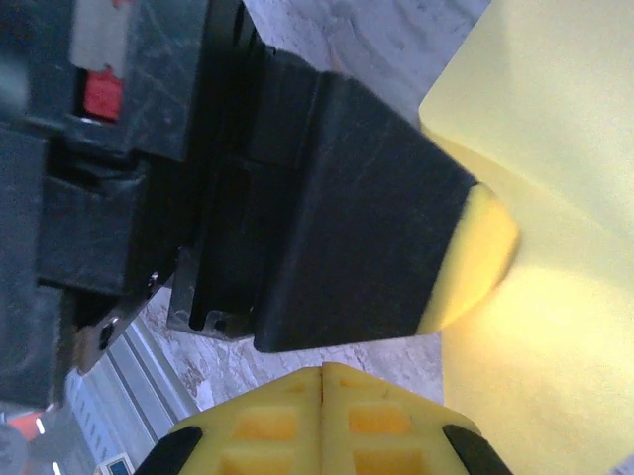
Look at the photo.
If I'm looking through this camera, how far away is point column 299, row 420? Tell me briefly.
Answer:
Maybe 6.7 cm.
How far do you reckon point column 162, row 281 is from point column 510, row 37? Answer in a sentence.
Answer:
I'd say 11.2 cm.
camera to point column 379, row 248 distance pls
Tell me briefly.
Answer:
7.7 cm from the camera.
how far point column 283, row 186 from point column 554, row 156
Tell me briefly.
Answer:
Roughly 7.3 cm in a straight line.
